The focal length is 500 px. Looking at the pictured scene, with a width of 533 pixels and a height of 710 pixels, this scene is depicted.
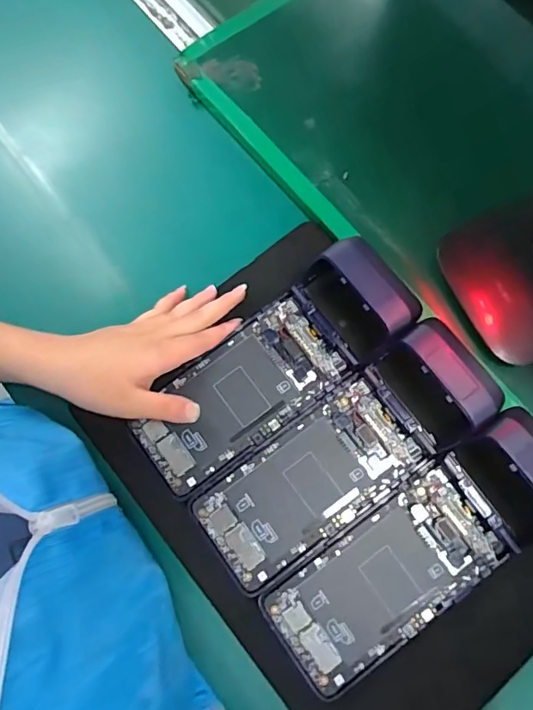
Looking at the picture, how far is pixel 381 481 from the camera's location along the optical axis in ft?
1.164

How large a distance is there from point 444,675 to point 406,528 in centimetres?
10.0

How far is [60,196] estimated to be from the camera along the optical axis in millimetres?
618

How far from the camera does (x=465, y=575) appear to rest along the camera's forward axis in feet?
1.114

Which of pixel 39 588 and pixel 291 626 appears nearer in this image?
pixel 39 588

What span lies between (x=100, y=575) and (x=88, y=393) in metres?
0.121

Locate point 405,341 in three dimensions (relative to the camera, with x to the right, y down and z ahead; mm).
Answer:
(95, -9, 343)

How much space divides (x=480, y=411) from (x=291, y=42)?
1.200 feet

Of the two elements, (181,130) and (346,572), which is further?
(181,130)

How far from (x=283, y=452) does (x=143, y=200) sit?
1.382 feet

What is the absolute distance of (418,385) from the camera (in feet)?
1.257

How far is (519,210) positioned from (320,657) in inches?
13.91

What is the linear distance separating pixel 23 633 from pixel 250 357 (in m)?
0.220

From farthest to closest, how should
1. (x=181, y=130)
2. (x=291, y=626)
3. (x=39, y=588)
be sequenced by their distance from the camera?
(x=181, y=130) > (x=291, y=626) > (x=39, y=588)

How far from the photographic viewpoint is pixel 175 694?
0.317m

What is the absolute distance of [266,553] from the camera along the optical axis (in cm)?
34.5

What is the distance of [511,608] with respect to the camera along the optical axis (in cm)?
34.3

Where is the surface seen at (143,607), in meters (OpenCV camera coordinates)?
(-0.071, 0.145, 0.287)

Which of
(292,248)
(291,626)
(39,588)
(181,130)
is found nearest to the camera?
(39,588)

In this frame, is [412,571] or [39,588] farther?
[412,571]

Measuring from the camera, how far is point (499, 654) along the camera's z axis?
339 millimetres

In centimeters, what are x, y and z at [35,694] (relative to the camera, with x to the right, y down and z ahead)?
(-9.7, 14.2, 21.0)

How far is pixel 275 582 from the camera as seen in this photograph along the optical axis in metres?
0.341
